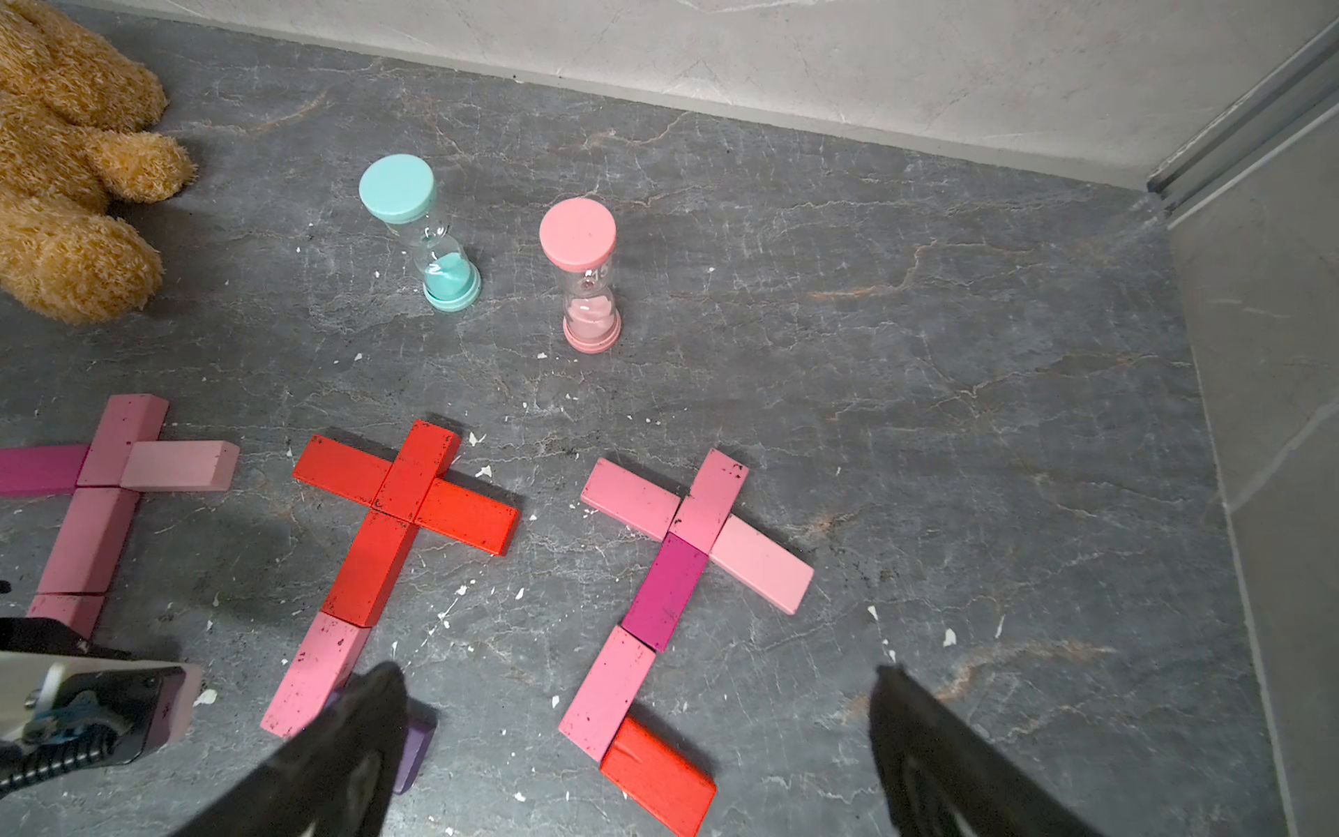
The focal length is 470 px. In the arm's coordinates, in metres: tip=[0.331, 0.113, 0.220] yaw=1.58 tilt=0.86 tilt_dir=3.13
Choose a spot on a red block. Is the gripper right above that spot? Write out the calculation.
Red block: pixel (658, 775)
Going straight down, the gripper lands at: (641, 649)
Gap right in the image ≈ 0.010 m
Gap up in the image ≈ -0.059 m
Image right, in the arm's axes = (cos(yaw), sin(yaw)) = (cos(1.58), sin(1.58)) = (-0.009, 1.000)
Image up, in the arm's axes = (-sin(yaw), cos(yaw)) = (-1.000, -0.009)
Move = gap right × image right + gap up × image up = 0.010 × (-0.009, 1.000) + (-0.059) × (-1.000, -0.009) = (0.059, 0.011) m
Target = tip + move = (0.331, 0.113) + (0.059, 0.011) = (0.390, 0.124) m
Distance to move = √(0.059² + 0.011²) = 0.060 m
Lined up (within 0.02 m)? 0.060 ≥ 0.02, so no
